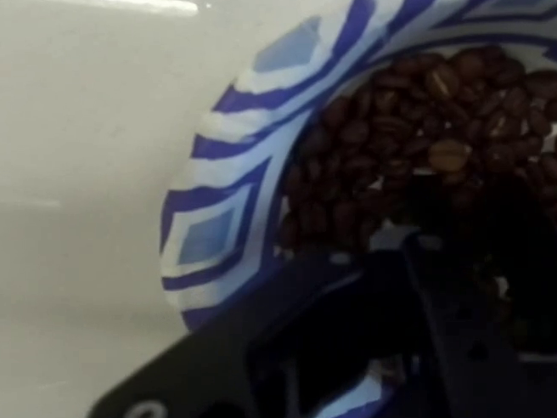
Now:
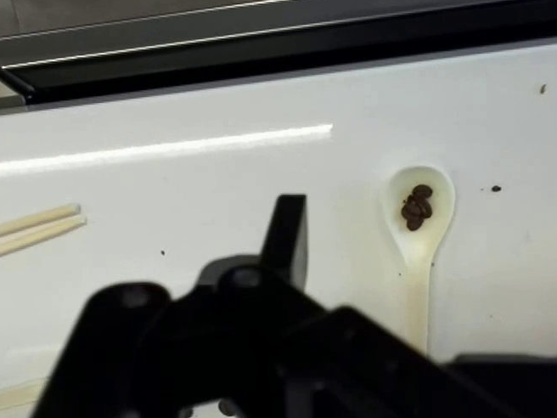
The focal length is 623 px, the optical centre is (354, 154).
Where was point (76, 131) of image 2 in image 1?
out of view
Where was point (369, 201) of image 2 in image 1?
out of view
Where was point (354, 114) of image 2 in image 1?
out of view
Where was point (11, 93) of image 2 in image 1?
out of view
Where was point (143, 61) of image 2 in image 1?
out of view
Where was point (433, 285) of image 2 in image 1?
out of view
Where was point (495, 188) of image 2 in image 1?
out of view
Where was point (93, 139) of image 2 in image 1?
out of view
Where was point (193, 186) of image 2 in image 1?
out of view
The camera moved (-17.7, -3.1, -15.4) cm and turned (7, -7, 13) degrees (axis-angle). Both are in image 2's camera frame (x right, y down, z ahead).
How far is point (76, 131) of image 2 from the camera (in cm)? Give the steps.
In image 1: out of view, so can't triangulate
Estimated depth ≈ 32.5 cm
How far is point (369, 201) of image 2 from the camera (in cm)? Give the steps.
In image 1: out of view, so can't triangulate
Estimated depth ≈ 32.6 cm
